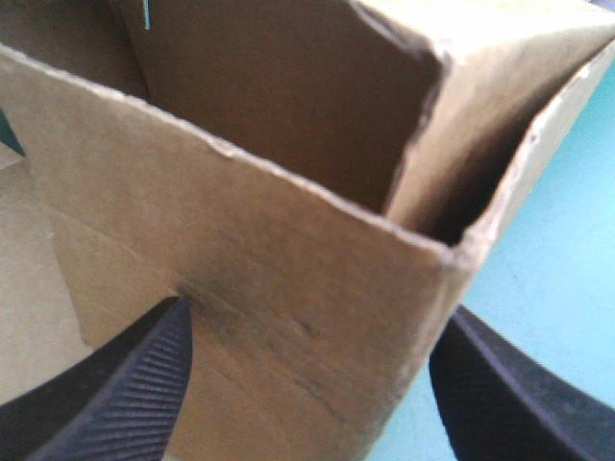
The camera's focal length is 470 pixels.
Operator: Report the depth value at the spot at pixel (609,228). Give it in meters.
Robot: 0.315 m
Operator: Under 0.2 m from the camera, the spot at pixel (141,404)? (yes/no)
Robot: yes
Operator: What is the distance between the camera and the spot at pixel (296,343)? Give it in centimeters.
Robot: 10.9 cm
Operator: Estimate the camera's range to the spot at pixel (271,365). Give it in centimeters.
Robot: 12.1 cm
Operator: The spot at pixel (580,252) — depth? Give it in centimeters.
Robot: 30.2 cm
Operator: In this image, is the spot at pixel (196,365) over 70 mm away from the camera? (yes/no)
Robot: yes
